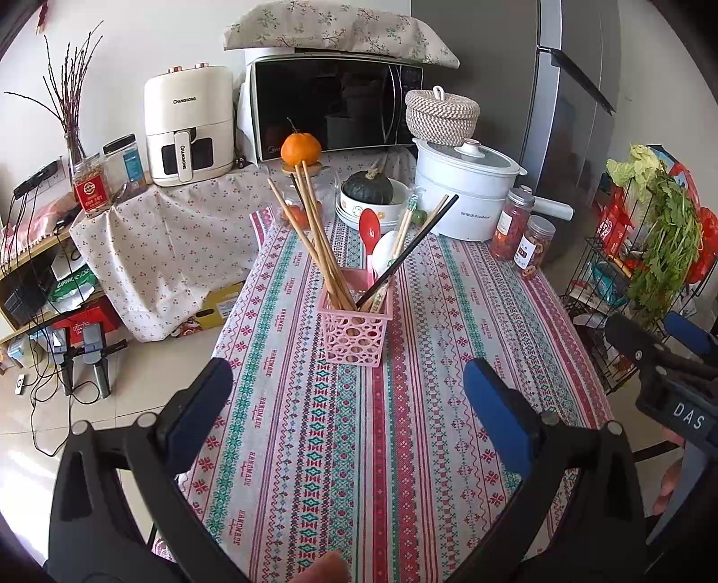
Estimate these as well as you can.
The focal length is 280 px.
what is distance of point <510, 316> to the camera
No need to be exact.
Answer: From the viewpoint of this photo, point <510, 316> is 16 in away.
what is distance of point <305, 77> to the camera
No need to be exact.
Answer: From the viewpoint of this photo, point <305, 77> is 19 in away.
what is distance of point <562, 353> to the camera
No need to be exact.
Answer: From the viewpoint of this photo, point <562, 353> is 13 in away.
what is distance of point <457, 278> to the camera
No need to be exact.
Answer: From the viewpoint of this photo, point <457, 278> is 18 in away.
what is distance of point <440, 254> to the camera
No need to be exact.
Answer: From the viewpoint of this photo, point <440, 254> is 20 in away.
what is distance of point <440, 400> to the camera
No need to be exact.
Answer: From the viewpoint of this photo, point <440, 400> is 12 in away.
